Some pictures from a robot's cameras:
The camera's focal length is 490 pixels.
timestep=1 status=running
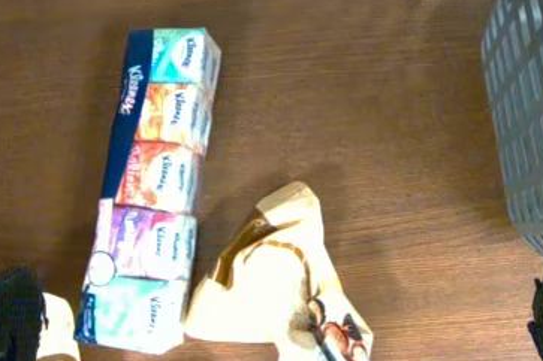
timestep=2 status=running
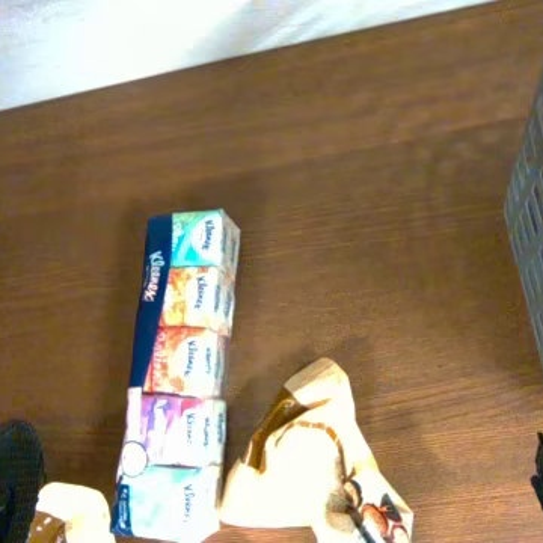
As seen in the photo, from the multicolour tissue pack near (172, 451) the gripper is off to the right.
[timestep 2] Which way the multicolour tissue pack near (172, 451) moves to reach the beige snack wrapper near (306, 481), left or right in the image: right.
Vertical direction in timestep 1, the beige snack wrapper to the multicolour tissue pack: up.
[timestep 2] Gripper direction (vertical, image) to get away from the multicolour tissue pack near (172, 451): up.
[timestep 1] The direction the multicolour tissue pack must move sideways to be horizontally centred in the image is right.
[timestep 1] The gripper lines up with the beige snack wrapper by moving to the left.
